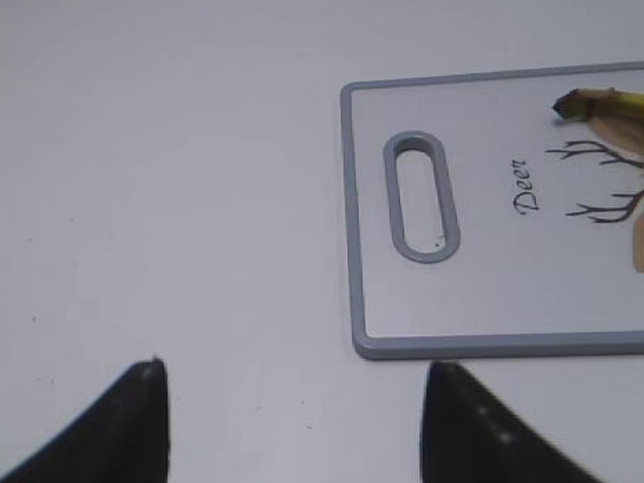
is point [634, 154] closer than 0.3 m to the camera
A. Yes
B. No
B
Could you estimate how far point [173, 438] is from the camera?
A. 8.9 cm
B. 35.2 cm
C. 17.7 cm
B
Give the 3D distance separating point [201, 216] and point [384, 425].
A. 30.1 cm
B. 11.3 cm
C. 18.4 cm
C
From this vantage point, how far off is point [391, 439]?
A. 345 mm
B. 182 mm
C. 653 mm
A
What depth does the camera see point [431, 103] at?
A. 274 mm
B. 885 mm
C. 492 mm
C
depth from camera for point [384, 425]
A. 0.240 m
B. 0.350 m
B
